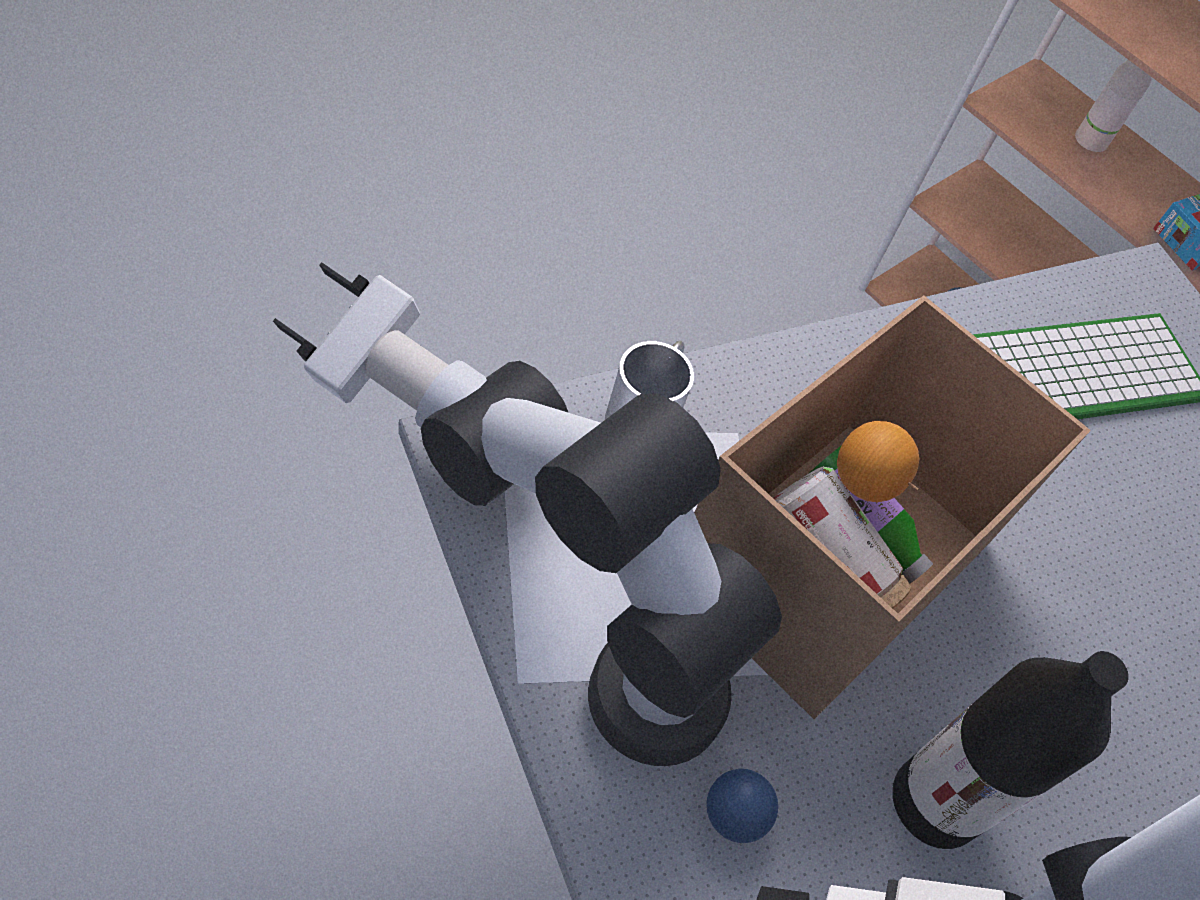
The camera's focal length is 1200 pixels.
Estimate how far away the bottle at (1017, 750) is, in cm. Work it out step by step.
True size ≈ 8.6 cm
Opposite edges: (982, 696), (1044, 791)
Apparent size = sqrt((1044 - 982)^2 + (791 - 696)^2) = 113 px
Distance = focal length * true size / apparent size = 1200 * 8.6 / 113 = 91.3 cm
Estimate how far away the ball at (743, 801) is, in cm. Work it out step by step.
True size ≈ 6.0 cm
Opposite edges: (743, 769), (743, 842)
Apparent size = 842 - 769 = 73 px
Distance = focal length * true size / apparent size = 1200 * 6.0 / 73 = 98.6 cm
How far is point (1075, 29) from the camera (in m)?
3.170
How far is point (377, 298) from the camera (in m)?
1.174
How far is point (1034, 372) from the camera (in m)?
1.410
